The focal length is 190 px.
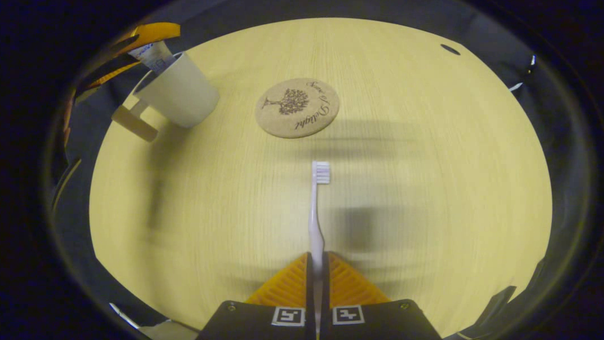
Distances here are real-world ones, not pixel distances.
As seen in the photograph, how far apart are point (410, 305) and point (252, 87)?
28.6 cm

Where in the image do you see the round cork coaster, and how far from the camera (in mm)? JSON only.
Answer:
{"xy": [298, 107], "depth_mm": 185}

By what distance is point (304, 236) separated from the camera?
0.148 meters

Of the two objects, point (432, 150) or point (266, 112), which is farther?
point (266, 112)

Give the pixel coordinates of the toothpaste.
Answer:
(150, 56)

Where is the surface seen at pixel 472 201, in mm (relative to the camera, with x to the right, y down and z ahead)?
(180, 32, 125)

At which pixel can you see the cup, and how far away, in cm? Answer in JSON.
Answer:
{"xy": [180, 95], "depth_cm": 14.9}

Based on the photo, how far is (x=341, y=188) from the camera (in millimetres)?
156

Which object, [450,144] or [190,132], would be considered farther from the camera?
[190,132]

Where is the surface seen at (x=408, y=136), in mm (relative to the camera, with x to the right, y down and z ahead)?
(108, -42, 160)

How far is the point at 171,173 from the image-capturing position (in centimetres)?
19.7

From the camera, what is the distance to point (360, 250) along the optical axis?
0.447 feet

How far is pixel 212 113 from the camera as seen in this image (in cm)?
21.3

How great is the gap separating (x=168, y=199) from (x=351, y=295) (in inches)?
9.13

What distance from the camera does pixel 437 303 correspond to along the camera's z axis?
3.81 inches

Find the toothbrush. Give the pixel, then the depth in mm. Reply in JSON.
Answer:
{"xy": [315, 216], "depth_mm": 150}

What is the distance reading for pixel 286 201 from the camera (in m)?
0.160

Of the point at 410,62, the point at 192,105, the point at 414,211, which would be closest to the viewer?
the point at 414,211

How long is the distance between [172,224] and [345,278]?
206mm

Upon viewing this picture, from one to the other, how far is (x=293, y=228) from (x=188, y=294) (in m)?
0.185

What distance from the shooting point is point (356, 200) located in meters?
0.151
